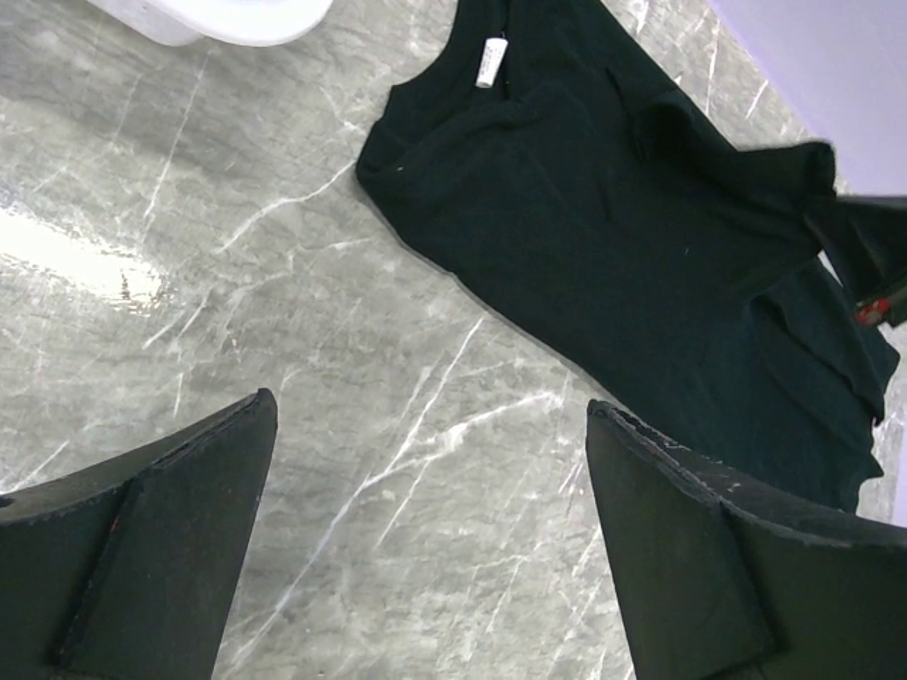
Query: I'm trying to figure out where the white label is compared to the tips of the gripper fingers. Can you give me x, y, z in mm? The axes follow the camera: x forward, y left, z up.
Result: (193, -34, 202)
